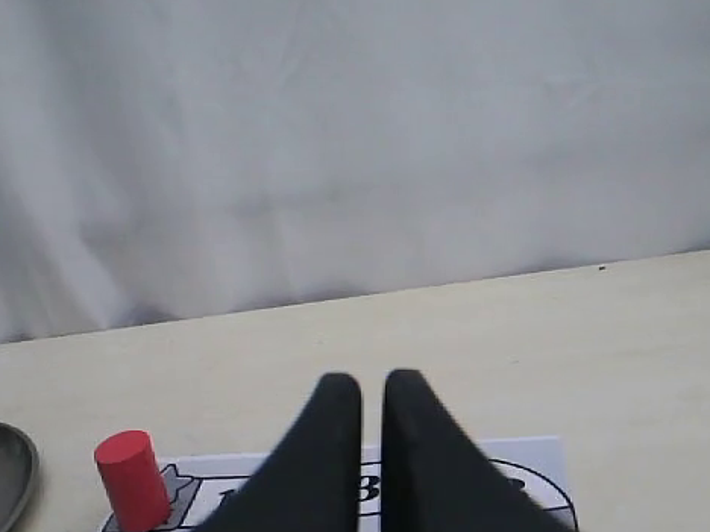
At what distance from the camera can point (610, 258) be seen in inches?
28.66

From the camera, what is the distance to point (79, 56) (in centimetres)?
68.3

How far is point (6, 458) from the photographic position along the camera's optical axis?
1.877 feet

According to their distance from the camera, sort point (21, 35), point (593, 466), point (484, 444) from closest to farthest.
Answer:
1. point (593, 466)
2. point (484, 444)
3. point (21, 35)

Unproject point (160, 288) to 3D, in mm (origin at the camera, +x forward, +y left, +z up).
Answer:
(772, 201, -23)

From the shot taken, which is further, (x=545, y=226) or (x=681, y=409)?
(x=545, y=226)

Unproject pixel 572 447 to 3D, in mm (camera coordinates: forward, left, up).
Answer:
(478, -137, -115)

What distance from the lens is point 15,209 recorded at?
743 millimetres

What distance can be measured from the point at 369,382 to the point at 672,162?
1.147 ft

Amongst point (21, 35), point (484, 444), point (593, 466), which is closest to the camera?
point (593, 466)

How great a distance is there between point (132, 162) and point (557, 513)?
50.1 centimetres

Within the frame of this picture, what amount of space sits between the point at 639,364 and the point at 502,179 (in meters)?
0.227

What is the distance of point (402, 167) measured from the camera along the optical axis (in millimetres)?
708

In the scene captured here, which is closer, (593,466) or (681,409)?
(593,466)

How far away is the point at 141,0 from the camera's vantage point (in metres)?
0.662

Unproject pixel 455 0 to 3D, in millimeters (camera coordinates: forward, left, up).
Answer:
(649, -88, 231)

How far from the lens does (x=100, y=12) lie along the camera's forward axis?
2.187 ft

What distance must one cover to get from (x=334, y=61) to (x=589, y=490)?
1.388ft

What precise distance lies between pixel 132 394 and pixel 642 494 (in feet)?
1.348

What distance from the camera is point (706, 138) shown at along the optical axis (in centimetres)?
67.9

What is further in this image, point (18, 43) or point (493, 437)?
point (18, 43)

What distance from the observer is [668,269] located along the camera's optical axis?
0.689 metres

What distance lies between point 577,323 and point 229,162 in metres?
0.351
